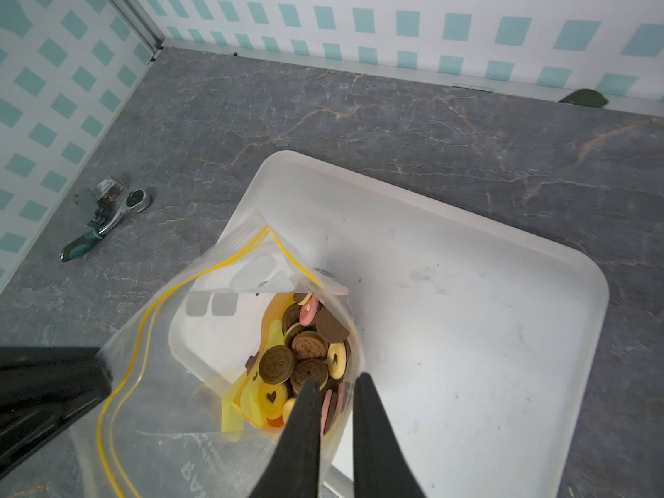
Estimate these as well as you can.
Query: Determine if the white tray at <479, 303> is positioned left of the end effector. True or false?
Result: false
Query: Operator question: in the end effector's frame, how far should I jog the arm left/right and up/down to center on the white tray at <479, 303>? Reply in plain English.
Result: Move 13.9 centimetres right and 8.2 centimetres down.
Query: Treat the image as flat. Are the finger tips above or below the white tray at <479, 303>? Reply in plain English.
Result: The finger tips appear below the white tray at <479, 303> in the image.
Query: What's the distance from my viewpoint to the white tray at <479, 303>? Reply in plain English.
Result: Roughly 26.8 centimetres from the viewpoint.
